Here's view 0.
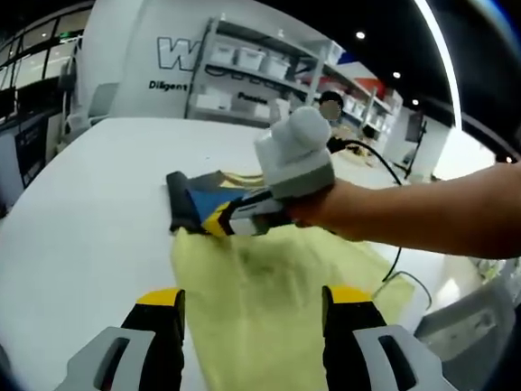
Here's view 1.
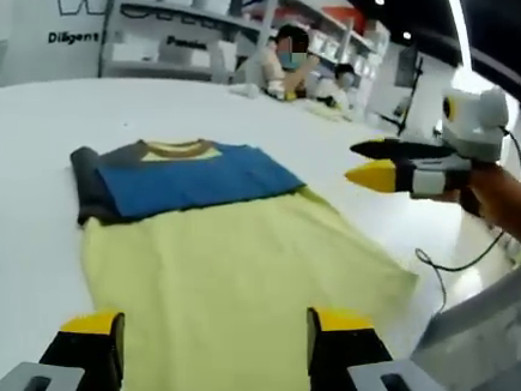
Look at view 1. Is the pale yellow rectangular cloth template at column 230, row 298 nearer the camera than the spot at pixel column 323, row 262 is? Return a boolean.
true
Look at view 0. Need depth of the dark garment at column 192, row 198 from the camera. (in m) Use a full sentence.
The dark garment at column 192, row 198 has a depth from the camera of 0.291 m.
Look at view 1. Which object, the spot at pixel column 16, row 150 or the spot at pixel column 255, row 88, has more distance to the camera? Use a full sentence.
From the camera's viewpoint, the farther of the spot at pixel column 16, row 150 and the spot at pixel column 255, row 88 is the spot at pixel column 255, row 88.
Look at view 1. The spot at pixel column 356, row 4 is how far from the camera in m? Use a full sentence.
From where the picture was taken, the spot at pixel column 356, row 4 is about 3.728 m away.
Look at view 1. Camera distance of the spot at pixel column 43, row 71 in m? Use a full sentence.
The picture puts the spot at pixel column 43, row 71 at a depth of 1.512 m.
